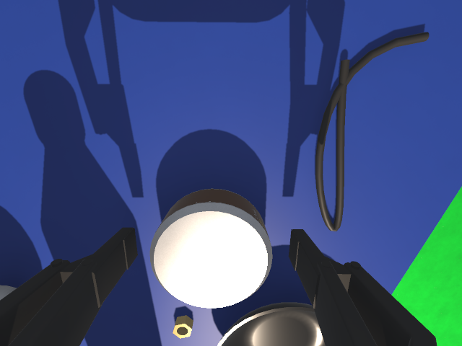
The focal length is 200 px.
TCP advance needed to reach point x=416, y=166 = 2.7 cm
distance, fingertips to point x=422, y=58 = 19.2 cm
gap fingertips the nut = 10.2 cm
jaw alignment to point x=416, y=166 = right: 15.8 cm and up: 4.8 cm
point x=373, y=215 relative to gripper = right: 13.1 cm, up: 0.6 cm and forward: 2.7 cm
